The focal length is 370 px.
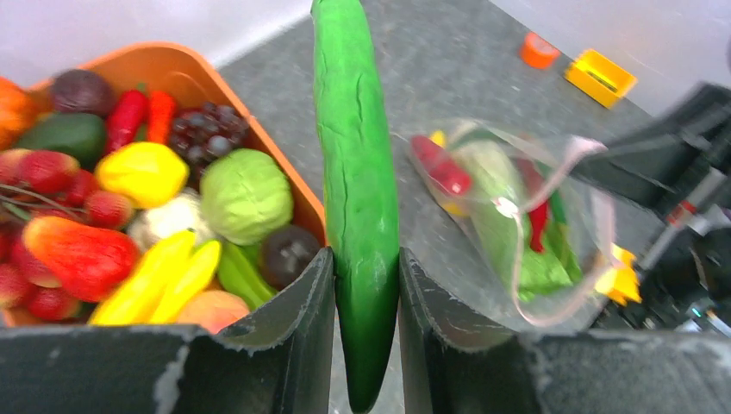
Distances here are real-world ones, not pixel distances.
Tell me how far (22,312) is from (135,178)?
0.478 ft

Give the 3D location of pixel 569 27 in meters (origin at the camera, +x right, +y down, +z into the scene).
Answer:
(0.386, -0.352, 0.720)

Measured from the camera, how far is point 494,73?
27.05 inches

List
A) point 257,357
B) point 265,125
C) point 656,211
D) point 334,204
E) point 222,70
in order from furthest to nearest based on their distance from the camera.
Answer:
point 222,70 > point 265,125 > point 656,211 > point 334,204 > point 257,357

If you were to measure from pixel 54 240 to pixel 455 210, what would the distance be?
0.427m

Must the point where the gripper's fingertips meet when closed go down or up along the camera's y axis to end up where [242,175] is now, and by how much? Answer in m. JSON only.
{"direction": "up", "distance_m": 0.050}

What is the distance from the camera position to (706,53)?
0.594m

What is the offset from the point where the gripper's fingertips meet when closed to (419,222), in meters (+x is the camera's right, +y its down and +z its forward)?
(0.073, 0.004, 0.406)

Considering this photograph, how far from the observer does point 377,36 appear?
2.311 ft

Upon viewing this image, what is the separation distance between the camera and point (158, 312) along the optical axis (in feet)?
1.064

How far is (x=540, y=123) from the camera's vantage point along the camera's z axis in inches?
25.52

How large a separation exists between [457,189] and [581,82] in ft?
1.326

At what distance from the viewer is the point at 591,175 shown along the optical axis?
0.306 metres

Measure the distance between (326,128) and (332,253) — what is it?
5.2 centimetres

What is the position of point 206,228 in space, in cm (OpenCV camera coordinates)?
(-17.2, 2.2, 38.8)

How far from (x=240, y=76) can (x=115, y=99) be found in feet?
0.802

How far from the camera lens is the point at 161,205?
38.7 cm

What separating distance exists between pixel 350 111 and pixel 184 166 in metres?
0.300

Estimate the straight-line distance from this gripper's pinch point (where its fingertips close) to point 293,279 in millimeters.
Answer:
204

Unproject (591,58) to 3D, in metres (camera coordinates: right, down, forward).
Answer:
(0.406, -0.276, 0.681)

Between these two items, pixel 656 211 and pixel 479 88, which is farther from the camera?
pixel 479 88

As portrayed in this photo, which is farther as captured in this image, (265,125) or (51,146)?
(265,125)

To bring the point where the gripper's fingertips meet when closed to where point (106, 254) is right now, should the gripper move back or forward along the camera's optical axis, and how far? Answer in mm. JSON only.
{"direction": "forward", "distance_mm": 145}

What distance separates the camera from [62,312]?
1.095 feet

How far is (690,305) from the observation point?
1.642ft

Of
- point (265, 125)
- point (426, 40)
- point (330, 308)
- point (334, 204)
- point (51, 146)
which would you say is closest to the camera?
point (330, 308)

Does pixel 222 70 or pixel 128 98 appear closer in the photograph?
pixel 128 98
